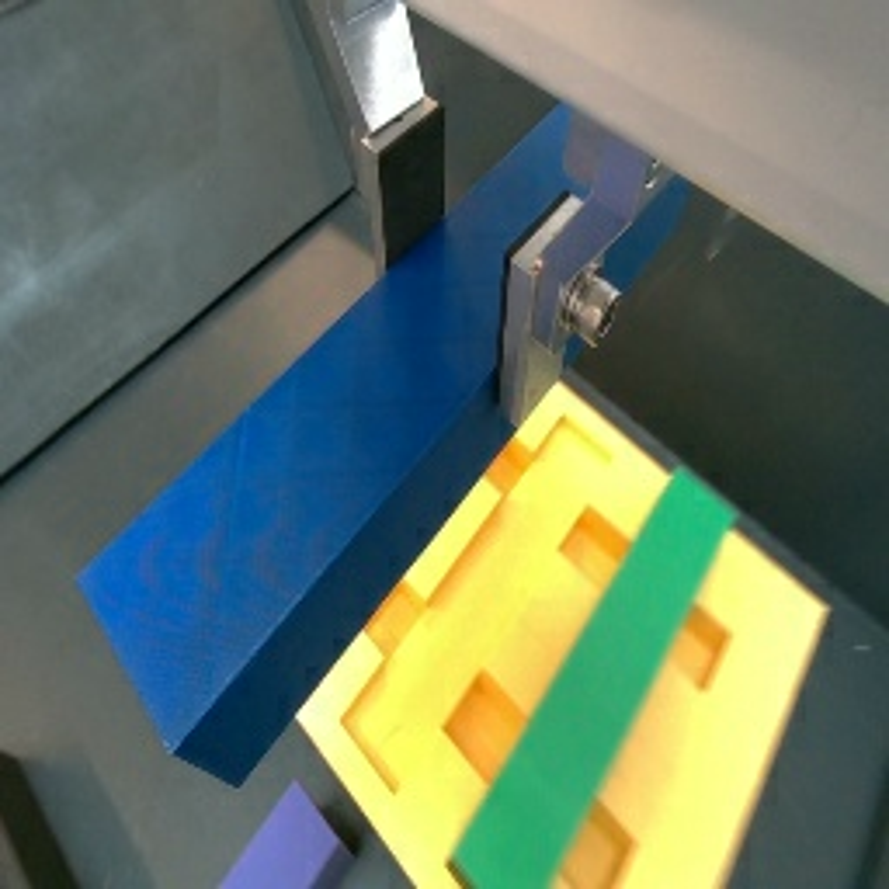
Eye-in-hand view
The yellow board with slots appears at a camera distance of 29.0 cm.
